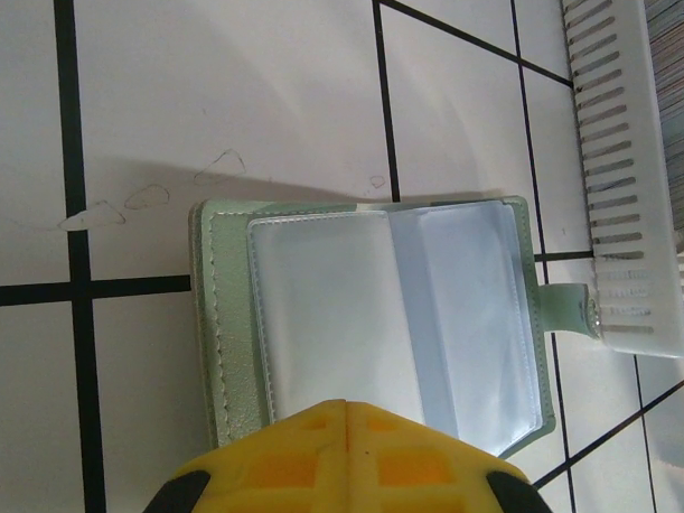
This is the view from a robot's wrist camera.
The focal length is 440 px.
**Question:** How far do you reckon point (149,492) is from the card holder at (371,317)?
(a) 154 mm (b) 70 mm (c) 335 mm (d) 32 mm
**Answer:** (b)

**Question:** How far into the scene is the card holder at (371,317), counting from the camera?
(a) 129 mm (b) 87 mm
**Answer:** (a)

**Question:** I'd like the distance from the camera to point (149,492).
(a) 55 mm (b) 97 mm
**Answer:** (b)

